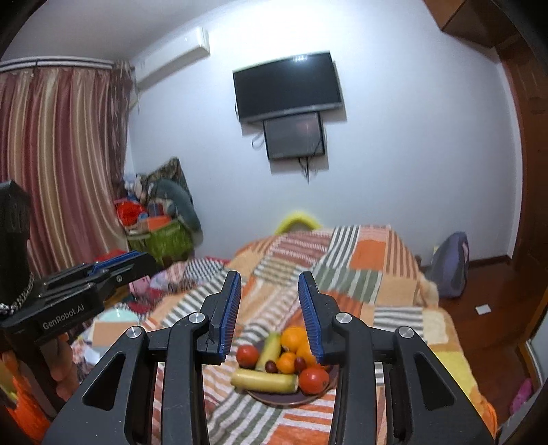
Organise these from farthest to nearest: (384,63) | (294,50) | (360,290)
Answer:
(294,50) > (384,63) > (360,290)

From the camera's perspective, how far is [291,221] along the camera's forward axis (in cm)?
153.2

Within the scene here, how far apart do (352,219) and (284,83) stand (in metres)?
1.062

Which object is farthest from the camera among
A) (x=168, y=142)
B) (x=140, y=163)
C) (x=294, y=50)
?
(x=140, y=163)

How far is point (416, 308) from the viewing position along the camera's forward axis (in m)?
0.394

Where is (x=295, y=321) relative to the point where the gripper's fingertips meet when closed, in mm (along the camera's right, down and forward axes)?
(64, 188, 337)

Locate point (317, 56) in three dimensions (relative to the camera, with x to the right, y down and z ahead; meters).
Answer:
(0.333, -1.139, 1.047)

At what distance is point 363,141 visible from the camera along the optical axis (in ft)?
4.002

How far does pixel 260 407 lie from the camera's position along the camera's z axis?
256 millimetres

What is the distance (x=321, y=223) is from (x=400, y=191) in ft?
2.064

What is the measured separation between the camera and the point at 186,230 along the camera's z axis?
5.805 feet

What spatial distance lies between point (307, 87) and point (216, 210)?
117.3cm

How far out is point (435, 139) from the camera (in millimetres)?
1027

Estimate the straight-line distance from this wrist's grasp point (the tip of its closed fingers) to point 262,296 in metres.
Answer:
0.483

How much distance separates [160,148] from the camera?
170.5cm

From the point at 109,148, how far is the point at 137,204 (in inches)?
27.01

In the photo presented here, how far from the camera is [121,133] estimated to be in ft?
5.291

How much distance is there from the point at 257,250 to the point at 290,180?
833 mm

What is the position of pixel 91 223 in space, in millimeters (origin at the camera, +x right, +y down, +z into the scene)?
(-1498, -30, 1342)

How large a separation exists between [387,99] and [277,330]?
147.7cm

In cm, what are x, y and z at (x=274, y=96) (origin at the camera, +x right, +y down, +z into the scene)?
(4.2, -87.9, 123.3)

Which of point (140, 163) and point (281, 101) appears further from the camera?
point (140, 163)

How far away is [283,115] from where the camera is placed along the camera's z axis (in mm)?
1270

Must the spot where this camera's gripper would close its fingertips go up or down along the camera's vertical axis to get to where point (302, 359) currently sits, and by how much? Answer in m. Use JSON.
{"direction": "down", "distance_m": 0.183}

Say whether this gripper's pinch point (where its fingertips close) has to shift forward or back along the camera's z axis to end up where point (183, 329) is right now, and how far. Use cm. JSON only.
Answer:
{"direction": "back", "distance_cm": 6.2}

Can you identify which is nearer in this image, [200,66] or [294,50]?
[294,50]

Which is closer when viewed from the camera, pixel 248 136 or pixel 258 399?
pixel 258 399
